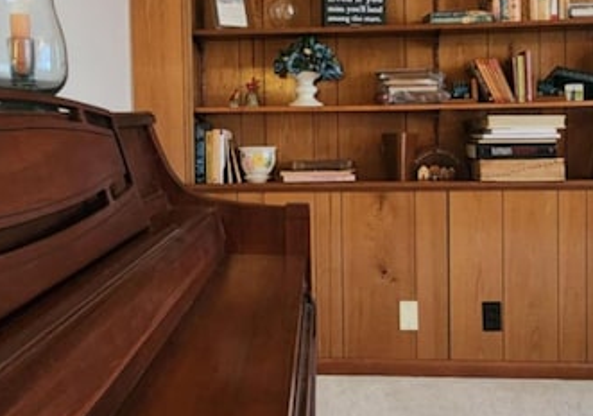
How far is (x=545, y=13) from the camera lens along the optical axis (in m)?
2.50

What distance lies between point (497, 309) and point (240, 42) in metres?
1.52

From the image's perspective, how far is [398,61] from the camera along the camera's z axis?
2731 millimetres

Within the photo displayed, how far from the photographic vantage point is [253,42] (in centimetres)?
271

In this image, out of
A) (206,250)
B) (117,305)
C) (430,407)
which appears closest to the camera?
(117,305)

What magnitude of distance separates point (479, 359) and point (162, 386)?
83.0 inches

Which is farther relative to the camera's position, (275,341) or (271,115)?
(271,115)

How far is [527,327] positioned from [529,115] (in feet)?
2.71

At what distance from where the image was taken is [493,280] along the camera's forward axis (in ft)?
8.41

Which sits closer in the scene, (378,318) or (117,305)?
(117,305)

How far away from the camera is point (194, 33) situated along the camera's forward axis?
2511 mm

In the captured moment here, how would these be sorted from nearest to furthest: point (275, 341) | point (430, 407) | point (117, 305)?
point (117, 305) < point (275, 341) < point (430, 407)

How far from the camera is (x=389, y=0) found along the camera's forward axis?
8.83 feet

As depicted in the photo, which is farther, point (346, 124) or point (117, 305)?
point (346, 124)

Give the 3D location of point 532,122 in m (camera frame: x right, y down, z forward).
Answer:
(0.92, -0.34, 2.54)

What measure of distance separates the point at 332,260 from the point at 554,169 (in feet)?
3.07

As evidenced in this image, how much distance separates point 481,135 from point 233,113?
1.02 meters

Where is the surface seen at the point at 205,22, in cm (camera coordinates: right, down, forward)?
(-40, -80, 267)

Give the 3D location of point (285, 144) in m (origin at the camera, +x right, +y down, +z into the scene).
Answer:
(-0.05, -0.28, 2.78)

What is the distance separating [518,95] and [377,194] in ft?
2.26

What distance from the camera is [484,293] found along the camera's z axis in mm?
2577

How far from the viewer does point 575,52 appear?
270 cm

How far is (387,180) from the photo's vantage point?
8.85ft
